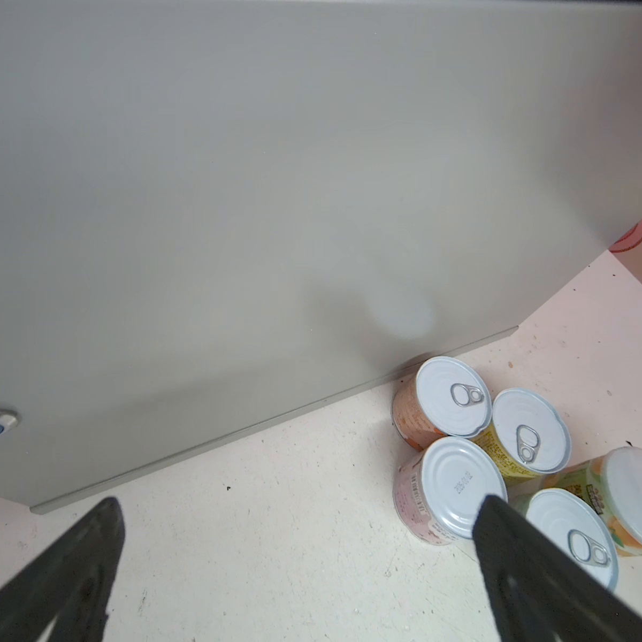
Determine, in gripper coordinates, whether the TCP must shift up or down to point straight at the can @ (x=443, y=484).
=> down
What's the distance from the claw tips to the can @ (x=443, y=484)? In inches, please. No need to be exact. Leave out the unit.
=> 10
